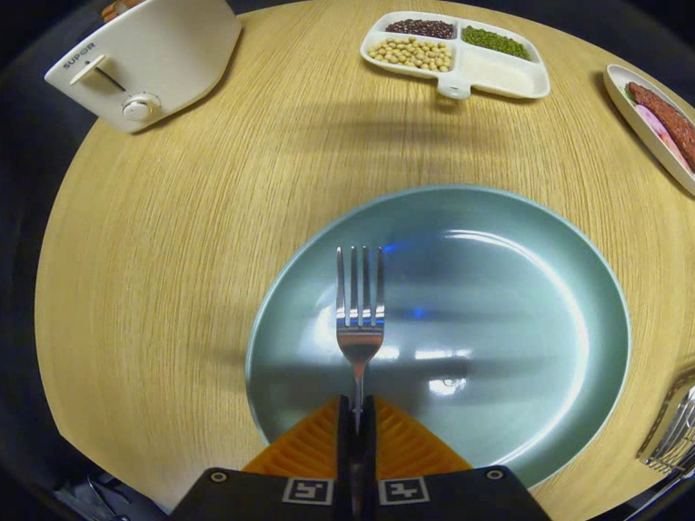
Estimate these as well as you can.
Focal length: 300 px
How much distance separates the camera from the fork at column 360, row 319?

14.6 centimetres

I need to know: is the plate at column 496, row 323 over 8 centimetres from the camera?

yes

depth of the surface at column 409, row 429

9.8 centimetres

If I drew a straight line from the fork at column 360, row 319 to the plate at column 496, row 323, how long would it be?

7.6 centimetres

